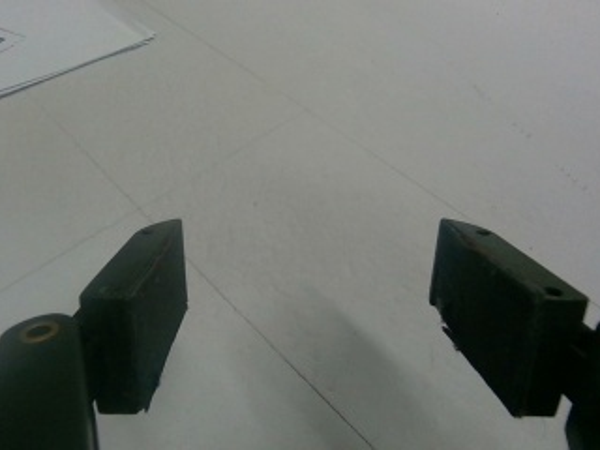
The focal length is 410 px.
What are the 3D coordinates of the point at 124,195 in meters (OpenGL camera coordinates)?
(-0.067, 0.011, -0.151)

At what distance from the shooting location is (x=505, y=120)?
0.689 ft

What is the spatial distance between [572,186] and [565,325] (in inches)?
5.71

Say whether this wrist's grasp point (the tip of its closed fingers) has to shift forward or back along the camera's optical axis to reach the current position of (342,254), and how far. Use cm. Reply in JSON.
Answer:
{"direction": "forward", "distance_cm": 3.6}

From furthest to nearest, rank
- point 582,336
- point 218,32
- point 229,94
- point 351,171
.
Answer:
point 218,32
point 229,94
point 351,171
point 582,336

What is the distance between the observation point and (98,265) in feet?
0.43

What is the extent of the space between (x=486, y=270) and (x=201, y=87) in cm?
16.2

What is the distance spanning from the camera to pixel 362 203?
16.4 centimetres

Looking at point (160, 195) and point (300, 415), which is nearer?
point (300, 415)

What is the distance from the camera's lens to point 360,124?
0.19 metres

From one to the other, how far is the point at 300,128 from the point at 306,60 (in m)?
0.06

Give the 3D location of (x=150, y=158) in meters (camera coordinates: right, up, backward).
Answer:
(-0.061, 0.027, -0.164)

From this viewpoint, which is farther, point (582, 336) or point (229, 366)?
point (229, 366)

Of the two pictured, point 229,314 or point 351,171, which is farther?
point 351,171

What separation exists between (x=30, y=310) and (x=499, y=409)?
0.14 metres

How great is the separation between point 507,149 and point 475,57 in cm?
7.9

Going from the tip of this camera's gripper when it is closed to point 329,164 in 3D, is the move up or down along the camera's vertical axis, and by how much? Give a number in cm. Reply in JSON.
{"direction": "up", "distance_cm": 3.2}

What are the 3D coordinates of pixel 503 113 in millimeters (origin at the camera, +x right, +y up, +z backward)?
(103, 57, -213)

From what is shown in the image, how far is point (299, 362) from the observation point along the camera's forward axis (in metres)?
0.12

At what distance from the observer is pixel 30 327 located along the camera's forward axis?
0.06 m

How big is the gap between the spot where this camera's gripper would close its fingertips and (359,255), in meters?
0.04

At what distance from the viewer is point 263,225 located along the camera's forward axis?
0.15 meters

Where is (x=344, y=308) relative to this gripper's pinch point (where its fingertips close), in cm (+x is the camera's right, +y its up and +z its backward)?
(1.3, -2.1, -2.3)

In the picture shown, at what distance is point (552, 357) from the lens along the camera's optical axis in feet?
0.23

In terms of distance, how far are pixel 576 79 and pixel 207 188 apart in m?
0.22

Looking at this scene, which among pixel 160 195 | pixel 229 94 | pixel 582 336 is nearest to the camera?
pixel 582 336

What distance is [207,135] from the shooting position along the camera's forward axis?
176 mm
